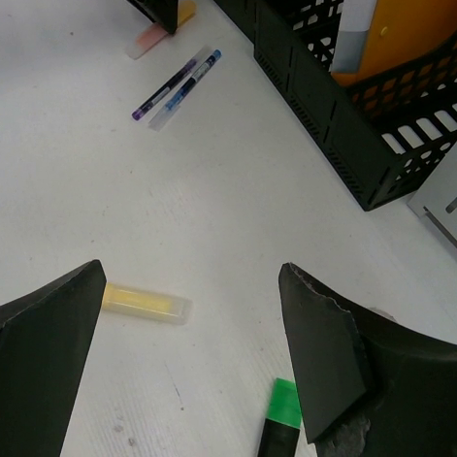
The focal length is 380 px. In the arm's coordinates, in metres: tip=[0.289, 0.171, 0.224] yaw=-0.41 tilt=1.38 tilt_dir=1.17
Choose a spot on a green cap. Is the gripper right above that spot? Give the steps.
Green cap: pixel (285, 410)
Where the gripper would land: (214, 359)
Error right in the picture: about 0.055 m
Error up in the picture: about -0.041 m
Picture right, in the arm's axes = (cos(yaw), sin(yaw)) = (cos(-0.41), sin(-0.41)) = (0.917, -0.399)
Picture up, in the arm's axes = (-sin(yaw), cos(yaw)) = (0.399, 0.917)
Move = error right * picture right + error up * picture up = 0.055 * (0.917, -0.399) + (-0.041) * (0.399, 0.917) = (0.034, -0.060) m
New position = tip + move = (0.289, 0.171) + (0.034, -0.060) = (0.323, 0.111) m
Distance to move = sqrt(0.034^2 + (-0.060)^2) = 0.069 m
Lined up (within 0.02 m)? 0.069 >= 0.02, so no
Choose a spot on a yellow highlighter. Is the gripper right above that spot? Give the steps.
Yellow highlighter: pixel (121, 299)
Where the gripper would land: (214, 359)
Error right in the picture: about -0.085 m
Error up in the picture: about 0.052 m
Picture right, in the arm's axes = (cos(yaw), sin(yaw)) = (cos(-0.41), sin(-0.41)) = (0.917, -0.399)
Picture up, in the arm's axes = (-sin(yaw), cos(yaw)) = (0.399, 0.917)
Move = error right * picture right + error up * picture up = -0.085 * (0.917, -0.399) + 0.052 * (0.399, 0.917) = (-0.057, 0.082) m
New position = tip + move = (0.289, 0.171) + (-0.057, 0.082) = (0.232, 0.253) m
Distance to move = sqrt((-0.057)^2 + 0.082^2) = 0.100 m
Lined up (within 0.02 m)? 0.100 >= 0.02, so no
